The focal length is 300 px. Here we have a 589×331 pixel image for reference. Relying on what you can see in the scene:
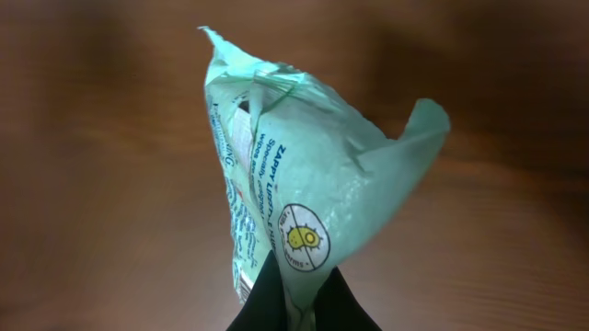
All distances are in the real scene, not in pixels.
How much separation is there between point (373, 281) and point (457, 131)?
0.15 meters

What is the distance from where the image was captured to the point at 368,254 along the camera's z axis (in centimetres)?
25.8

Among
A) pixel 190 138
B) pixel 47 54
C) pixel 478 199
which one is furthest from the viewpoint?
pixel 47 54

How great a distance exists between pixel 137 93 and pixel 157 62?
4.0cm

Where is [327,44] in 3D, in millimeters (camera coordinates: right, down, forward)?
(34, -117, 290)

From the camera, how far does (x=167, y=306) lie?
283 mm

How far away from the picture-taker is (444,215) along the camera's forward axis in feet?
0.82

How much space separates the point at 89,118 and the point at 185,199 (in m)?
0.15

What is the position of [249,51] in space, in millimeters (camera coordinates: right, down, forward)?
(-43, -115, 304)

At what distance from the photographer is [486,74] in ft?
0.86

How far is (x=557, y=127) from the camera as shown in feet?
0.81

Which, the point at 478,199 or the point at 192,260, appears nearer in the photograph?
the point at 478,199

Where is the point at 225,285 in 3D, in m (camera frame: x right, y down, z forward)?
(-0.062, 0.112, 0.276)

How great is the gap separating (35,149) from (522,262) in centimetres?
49.4

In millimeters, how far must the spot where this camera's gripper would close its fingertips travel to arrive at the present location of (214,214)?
206

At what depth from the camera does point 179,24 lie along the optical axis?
12.73 inches

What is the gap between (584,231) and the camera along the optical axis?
232mm

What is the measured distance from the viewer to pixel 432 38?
0.27m

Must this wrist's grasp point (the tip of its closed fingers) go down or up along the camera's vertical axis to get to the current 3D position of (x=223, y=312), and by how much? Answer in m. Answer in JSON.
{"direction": "down", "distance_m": 0.101}

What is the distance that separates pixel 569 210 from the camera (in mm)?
236

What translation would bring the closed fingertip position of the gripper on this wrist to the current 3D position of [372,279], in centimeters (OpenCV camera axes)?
(6.9, 6.3, 16.0)

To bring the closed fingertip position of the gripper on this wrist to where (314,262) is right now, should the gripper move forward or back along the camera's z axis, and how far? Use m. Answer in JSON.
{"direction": "back", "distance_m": 0.030}

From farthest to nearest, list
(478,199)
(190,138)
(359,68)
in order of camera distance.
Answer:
(190,138) > (359,68) > (478,199)

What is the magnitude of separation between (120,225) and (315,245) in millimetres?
302

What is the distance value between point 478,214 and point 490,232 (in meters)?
0.02

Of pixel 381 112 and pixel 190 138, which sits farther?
pixel 190 138

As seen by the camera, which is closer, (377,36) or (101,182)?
(377,36)
